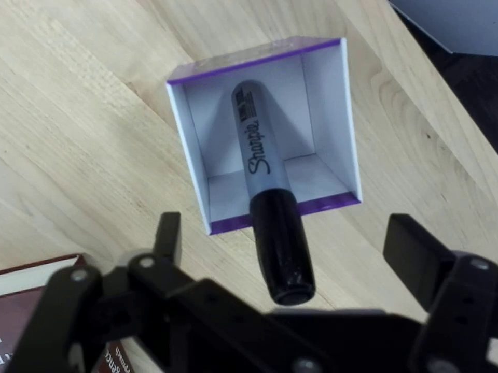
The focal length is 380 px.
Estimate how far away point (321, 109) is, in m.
0.220
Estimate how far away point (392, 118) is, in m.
0.259
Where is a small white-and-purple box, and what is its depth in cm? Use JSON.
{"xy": [333, 118], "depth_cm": 20.1}
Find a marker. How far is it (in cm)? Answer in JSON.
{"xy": [271, 194], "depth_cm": 17.6}
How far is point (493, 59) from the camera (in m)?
1.089
